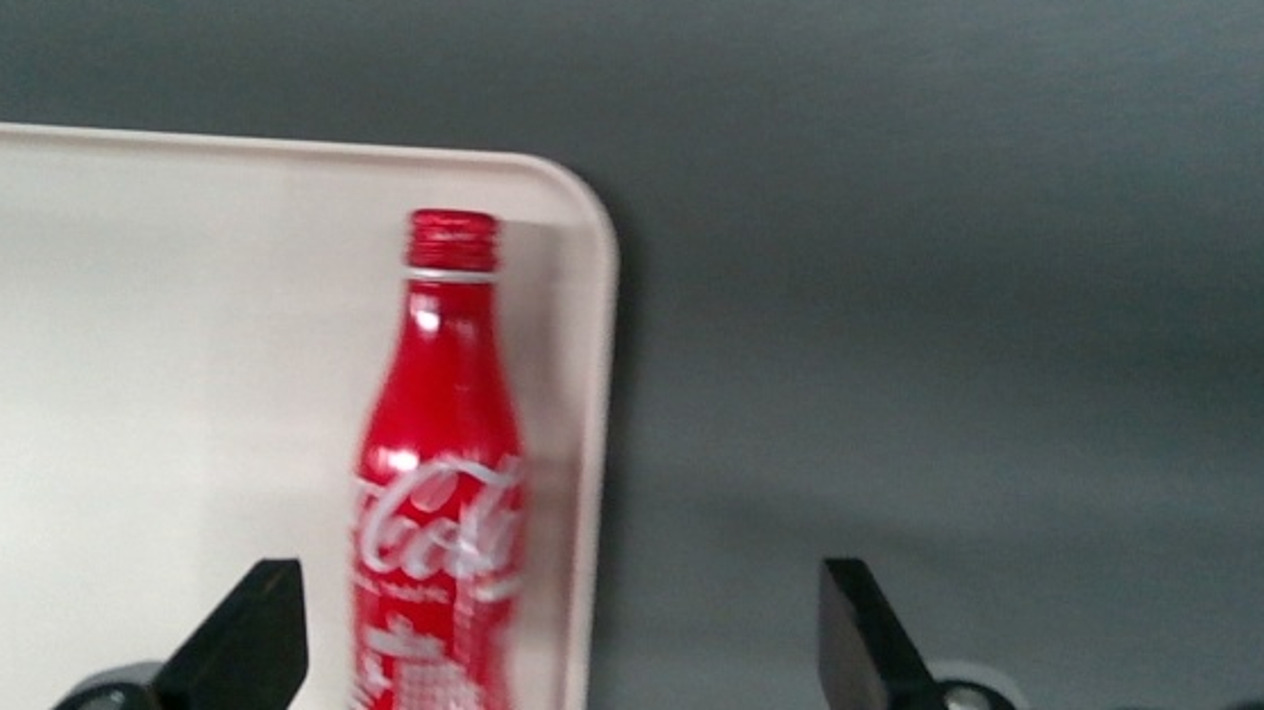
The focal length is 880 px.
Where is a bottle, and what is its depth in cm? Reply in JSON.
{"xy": [432, 525], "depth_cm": 24.6}
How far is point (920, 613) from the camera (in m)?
0.281
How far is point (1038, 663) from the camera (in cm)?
27.6
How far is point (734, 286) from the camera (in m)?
0.288
